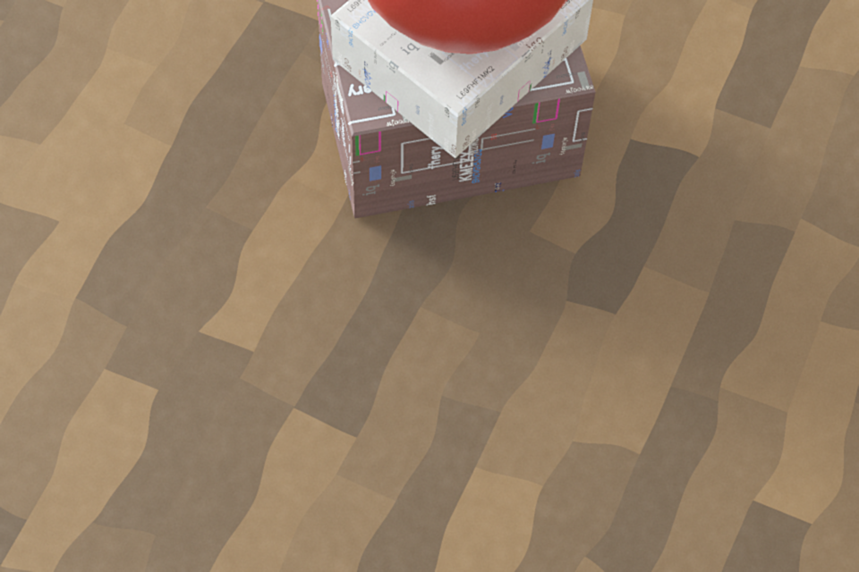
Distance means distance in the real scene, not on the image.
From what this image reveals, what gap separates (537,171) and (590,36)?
0.241ft

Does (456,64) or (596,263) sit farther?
(596,263)

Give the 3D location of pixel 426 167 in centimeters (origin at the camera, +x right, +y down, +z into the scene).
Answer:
(-0.1, -4.3, 64.7)

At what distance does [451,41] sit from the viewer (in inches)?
22.35

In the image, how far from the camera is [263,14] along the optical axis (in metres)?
0.71

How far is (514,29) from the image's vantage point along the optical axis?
0.56 m

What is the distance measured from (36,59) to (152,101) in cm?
5.0

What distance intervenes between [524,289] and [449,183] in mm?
48

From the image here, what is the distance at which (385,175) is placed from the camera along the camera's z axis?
0.65 meters

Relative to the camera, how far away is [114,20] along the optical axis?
2.323 ft

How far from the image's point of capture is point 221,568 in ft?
1.99

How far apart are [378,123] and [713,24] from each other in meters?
0.17

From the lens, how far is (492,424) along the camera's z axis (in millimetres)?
631

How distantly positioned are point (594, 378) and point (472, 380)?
0.04 m

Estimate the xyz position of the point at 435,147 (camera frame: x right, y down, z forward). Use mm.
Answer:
(2, -49, 636)

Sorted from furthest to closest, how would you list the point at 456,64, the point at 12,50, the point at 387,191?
the point at 12,50 → the point at 387,191 → the point at 456,64

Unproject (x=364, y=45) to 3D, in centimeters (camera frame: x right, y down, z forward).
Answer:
(-2.2, -8.1, 60.4)

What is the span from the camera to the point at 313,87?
69.5cm

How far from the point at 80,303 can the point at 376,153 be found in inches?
4.77

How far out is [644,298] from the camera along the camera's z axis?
65.6 centimetres

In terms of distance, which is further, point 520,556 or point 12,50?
point 12,50

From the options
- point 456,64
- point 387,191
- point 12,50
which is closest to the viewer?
point 456,64
